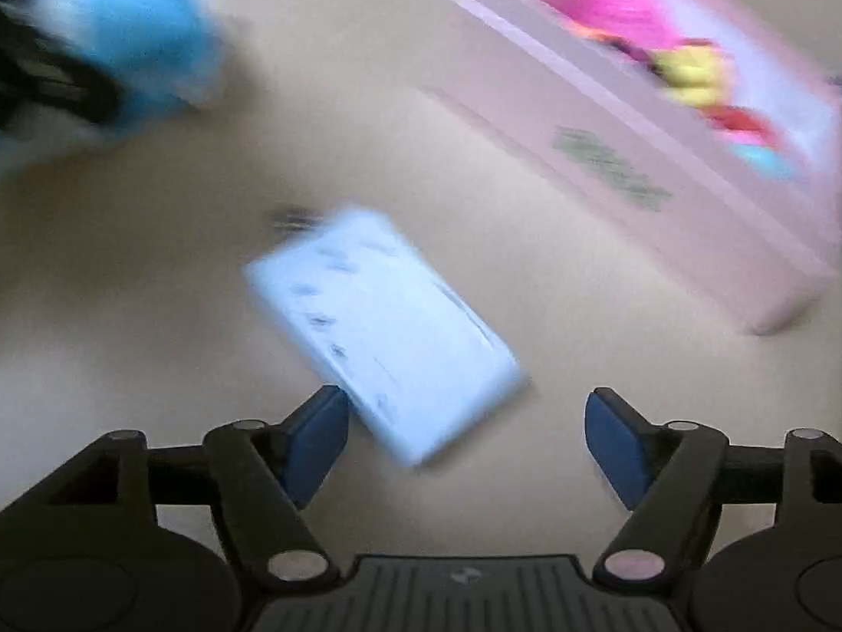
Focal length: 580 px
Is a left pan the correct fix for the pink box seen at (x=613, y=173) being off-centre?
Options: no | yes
no
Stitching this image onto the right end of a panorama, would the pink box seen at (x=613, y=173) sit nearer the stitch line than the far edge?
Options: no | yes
no
